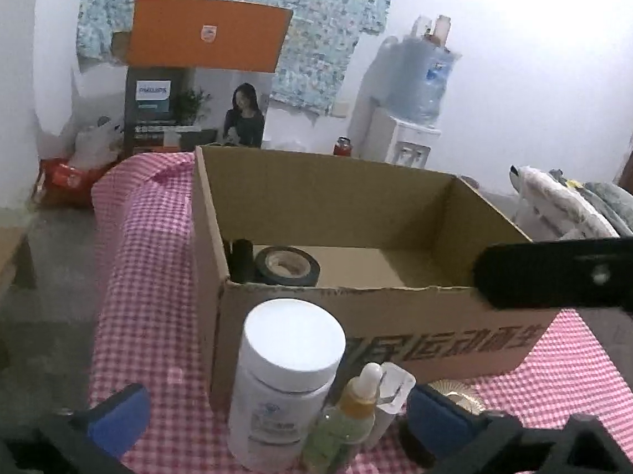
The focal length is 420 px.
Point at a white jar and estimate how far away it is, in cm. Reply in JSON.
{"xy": [284, 385], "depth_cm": 19.3}
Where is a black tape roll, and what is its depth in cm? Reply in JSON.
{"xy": [286, 266], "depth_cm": 42.1}
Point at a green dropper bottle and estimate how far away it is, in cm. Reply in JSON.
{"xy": [345, 423], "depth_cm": 22.2}
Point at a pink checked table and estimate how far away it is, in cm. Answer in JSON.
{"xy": [159, 313], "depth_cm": 34.6}
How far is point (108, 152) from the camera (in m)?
1.287
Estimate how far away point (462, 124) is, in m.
1.965
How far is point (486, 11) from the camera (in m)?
1.556
